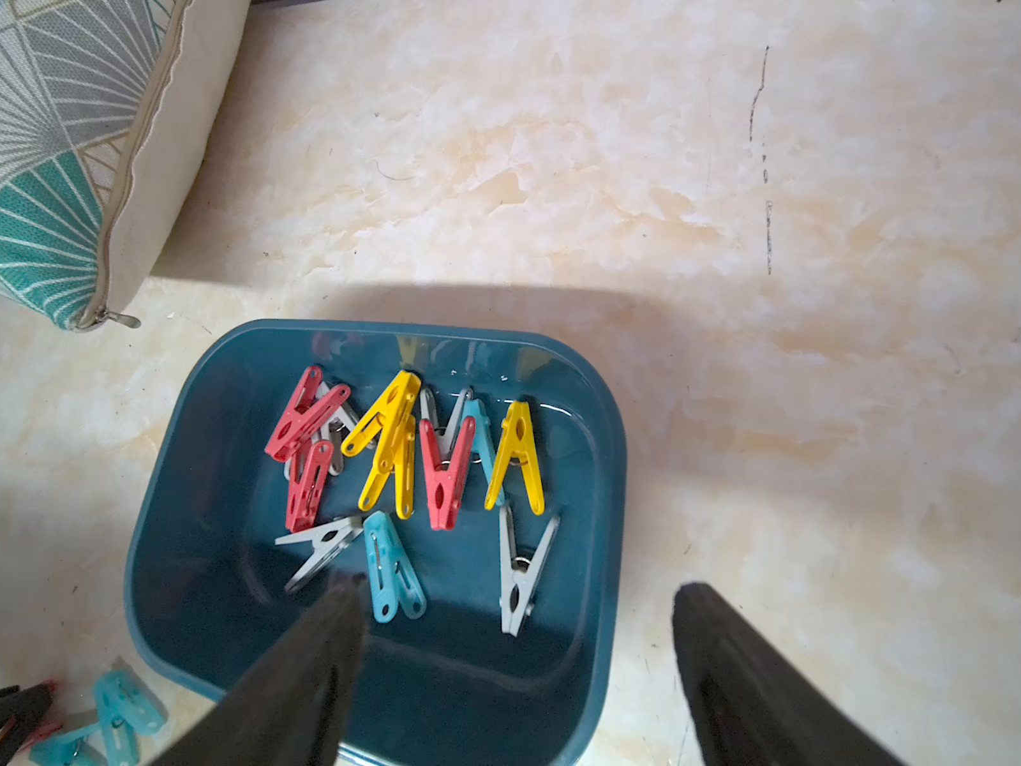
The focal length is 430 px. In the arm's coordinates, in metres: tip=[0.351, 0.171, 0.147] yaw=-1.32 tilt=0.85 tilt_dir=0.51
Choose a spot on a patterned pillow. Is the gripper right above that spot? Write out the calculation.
Patterned pillow: pixel (20, 78)
Going straight down, the gripper lands at: (585, 582)
Offset right in the picture ~ -0.292 m
Offset up in the picture ~ 0.247 m
Picture right, in the arm's axes = (cos(yaw), sin(yaw)) = (cos(-1.32), sin(-1.32)) = (0.248, -0.969)
Picture up, in the arm's axes = (-sin(yaw), cos(yaw)) = (0.969, 0.248)
Move = offset right * picture right + offset up * picture up = -0.292 * (0.248, -0.969) + 0.247 * (0.969, 0.248) = (0.167, 0.344) m
Target = tip + move = (0.351, 0.171) + (0.167, 0.344) = (0.518, 0.515) m
Length of the move = sqrt(0.167**2 + 0.344**2) = 0.382 m
Lined up (within 0.02 m)? 0.382 >= 0.02, so no
